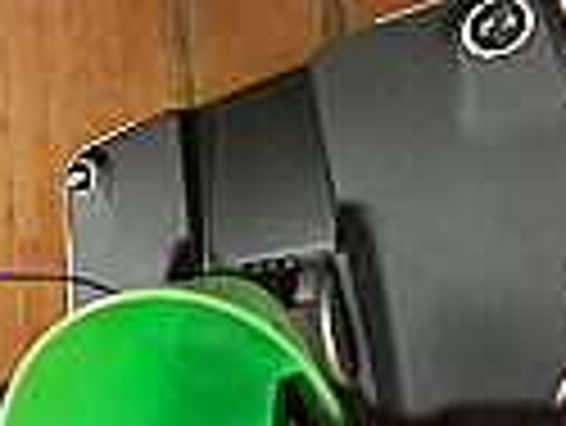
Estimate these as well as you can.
**From this vantage point, how far off is the green cup at pixel (165, 360)?**
16.7 cm

**what depth is the spot at (536, 269) at**
36.3 cm

**what depth is the spot at (88, 324) at**
13.3 cm

**Okay, the spot at (6, 179) versus the spot at (373, 228): which one's closer to the camera?**
The spot at (373, 228)

**Is the spot at (47, 142) nearer the camera than the spot at (518, 169) is? (yes/no)**
No

